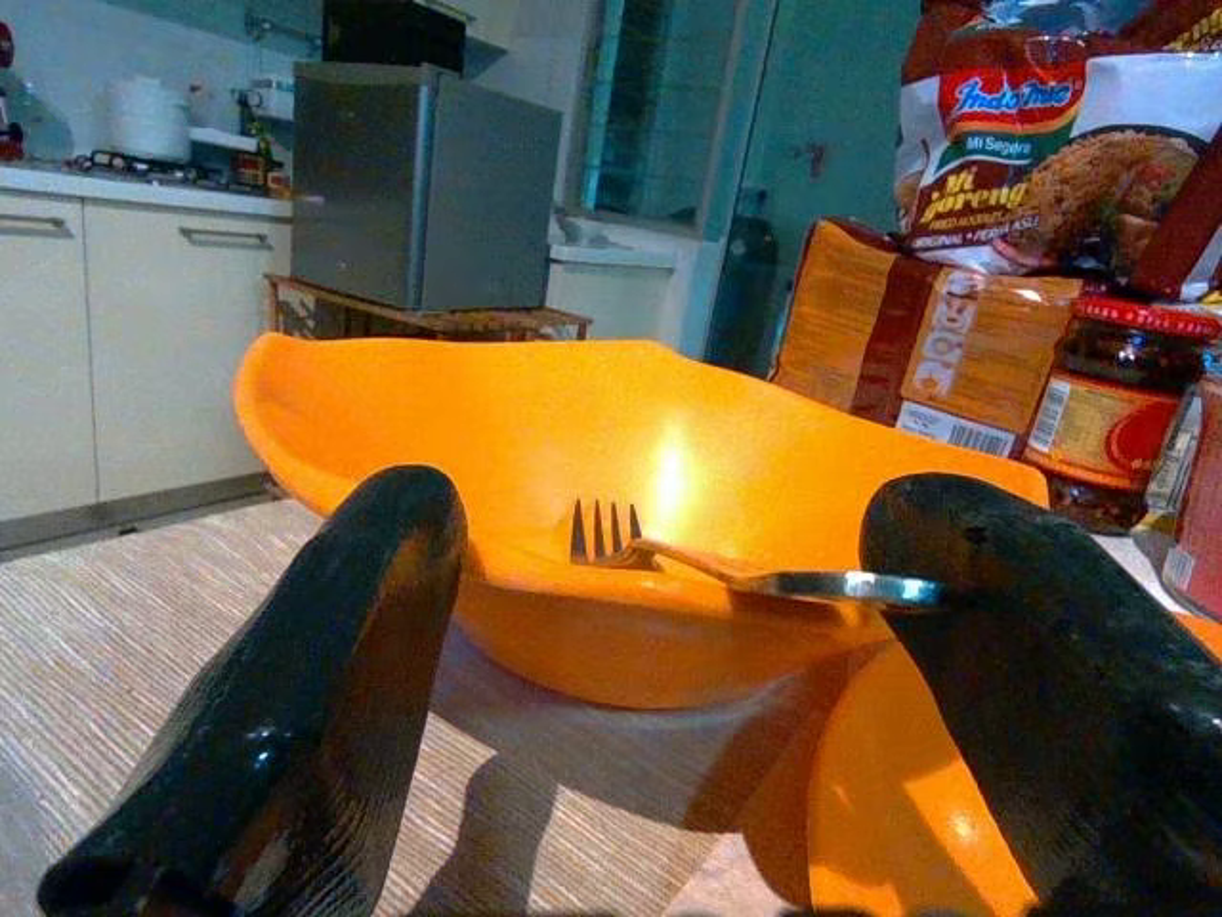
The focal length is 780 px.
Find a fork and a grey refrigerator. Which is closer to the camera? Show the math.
Fork: at (909, 593), depth ≈ 8.0 cm
Grey refrigerator: at (422, 167), depth ≈ 147.5 cm
Depths: 8.0 < 147.5
Closer: fork
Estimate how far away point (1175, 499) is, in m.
0.376
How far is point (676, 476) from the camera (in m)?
0.265
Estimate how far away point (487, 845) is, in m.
0.136
